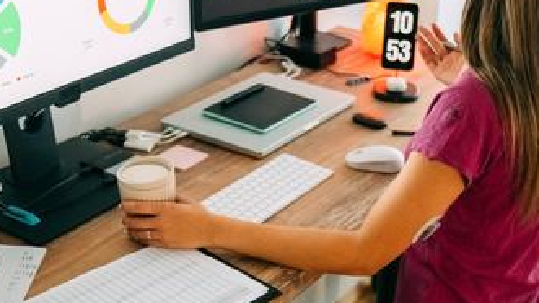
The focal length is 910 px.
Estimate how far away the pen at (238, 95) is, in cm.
192.5
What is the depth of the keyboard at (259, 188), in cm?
158.8
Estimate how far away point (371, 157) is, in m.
1.67
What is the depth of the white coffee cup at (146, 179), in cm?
140.6
